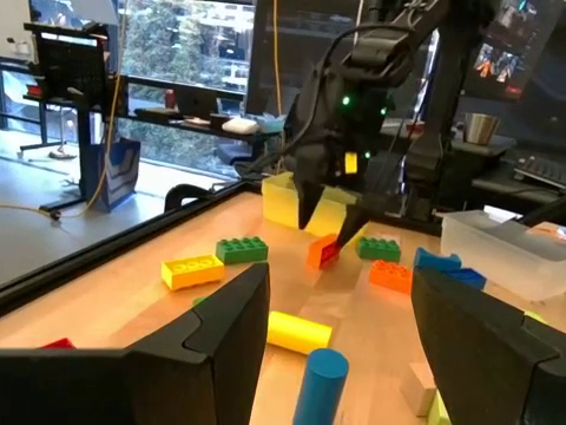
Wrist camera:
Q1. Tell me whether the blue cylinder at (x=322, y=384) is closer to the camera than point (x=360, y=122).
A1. Yes

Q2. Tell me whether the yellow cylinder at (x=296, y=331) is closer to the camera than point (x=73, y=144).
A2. Yes

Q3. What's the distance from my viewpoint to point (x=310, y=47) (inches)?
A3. Roughly 119.4 inches from the viewpoint.

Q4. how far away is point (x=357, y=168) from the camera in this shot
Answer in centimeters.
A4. Roughly 49.4 centimeters from the viewpoint.

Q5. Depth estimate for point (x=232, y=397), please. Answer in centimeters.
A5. About 7.1 centimeters from the camera.

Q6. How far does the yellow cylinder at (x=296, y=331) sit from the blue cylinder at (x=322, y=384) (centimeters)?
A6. Roughly 9.9 centimeters.

